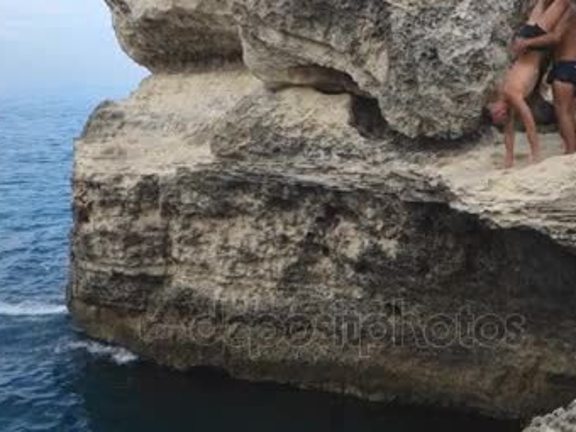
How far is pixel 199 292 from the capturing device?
15.4 m

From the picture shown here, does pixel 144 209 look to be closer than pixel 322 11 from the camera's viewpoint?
No

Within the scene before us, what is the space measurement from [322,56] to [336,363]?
18.5 ft

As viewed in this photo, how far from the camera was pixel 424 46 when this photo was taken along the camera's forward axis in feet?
37.5

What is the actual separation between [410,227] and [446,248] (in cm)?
68

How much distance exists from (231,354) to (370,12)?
282 inches

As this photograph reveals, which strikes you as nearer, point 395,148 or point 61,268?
point 395,148

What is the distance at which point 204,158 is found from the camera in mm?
14668

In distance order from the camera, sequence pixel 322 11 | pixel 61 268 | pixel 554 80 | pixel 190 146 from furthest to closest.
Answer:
pixel 61 268
pixel 190 146
pixel 322 11
pixel 554 80

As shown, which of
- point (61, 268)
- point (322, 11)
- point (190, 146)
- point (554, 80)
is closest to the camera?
point (554, 80)

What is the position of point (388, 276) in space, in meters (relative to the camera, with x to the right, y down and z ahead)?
(1.75, 1.06, 13.33)

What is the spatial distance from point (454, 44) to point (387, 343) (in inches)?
218

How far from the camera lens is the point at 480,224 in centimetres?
1207

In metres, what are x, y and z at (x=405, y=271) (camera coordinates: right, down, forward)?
(2.01, 0.95, 13.08)

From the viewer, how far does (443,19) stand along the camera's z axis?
37.1ft

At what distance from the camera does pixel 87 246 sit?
16.4m

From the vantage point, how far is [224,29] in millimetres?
17098

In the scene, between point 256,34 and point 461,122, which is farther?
point 256,34

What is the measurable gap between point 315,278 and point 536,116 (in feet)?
15.9

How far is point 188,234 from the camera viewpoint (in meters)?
15.2

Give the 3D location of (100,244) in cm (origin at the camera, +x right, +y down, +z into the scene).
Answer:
(-378, 59, 1615)

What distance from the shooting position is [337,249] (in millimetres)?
13604

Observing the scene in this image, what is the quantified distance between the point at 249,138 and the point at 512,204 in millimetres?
5255
